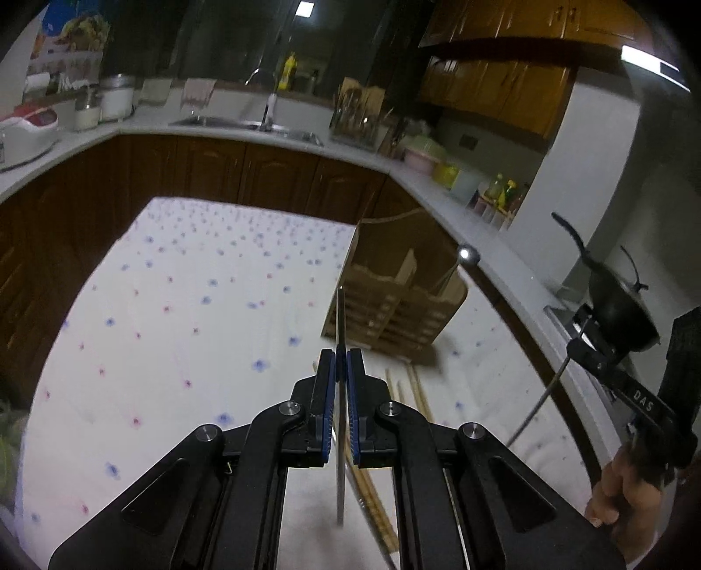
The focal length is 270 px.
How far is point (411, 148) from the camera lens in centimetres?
151.7

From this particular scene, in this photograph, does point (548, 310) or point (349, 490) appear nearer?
point (349, 490)

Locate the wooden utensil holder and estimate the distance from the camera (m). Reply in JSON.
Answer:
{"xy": [394, 303], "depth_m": 0.304}

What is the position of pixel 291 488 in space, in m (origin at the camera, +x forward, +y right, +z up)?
(0.190, -0.041, -0.178)

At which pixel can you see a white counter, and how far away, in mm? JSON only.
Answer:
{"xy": [307, 145], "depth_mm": 1129}

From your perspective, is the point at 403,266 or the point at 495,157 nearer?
the point at 403,266

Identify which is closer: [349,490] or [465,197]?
[349,490]

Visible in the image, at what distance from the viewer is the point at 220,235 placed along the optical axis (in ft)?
1.486

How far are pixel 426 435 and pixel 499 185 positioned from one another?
140.1 cm

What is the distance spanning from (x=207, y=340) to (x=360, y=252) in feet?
0.704

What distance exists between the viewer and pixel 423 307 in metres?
0.300

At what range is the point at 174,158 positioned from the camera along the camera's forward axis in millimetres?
1002

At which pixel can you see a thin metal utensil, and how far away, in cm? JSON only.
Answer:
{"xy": [341, 320], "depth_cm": 14.1}

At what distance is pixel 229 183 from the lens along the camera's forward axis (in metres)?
1.157

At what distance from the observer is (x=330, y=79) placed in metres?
1.417

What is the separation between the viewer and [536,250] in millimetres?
763

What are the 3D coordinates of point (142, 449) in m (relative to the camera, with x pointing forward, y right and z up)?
(0.163, -0.176, -0.145)

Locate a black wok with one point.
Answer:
(614, 303)

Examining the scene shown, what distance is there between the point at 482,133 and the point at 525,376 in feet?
5.028

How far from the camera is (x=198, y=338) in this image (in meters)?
0.282

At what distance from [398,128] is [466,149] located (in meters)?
0.462
